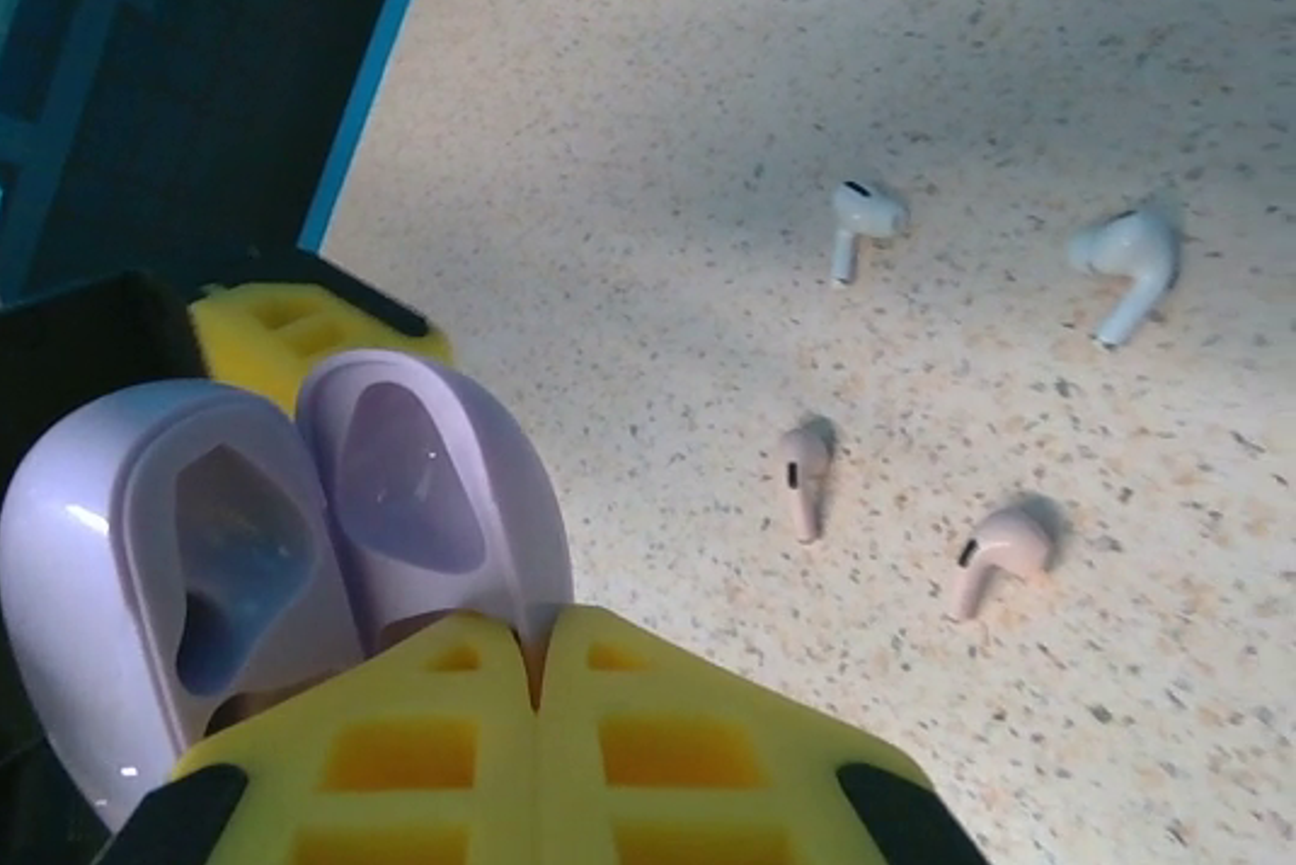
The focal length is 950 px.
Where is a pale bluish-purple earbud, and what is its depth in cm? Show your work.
Location: (1132, 248)
Endpoints: (1114, 216), (1145, 315)
Span in the image = sqrt((1145 - 1114)^2 + (315 - 216)^2) = 104 px
Real span: about 2.4 cm
Distance = focal length * real span / span in the image = 950 * 2.4 / 104 = 21.9 cm
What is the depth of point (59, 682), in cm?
8.3
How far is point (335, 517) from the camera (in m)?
0.087
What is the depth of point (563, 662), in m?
0.077
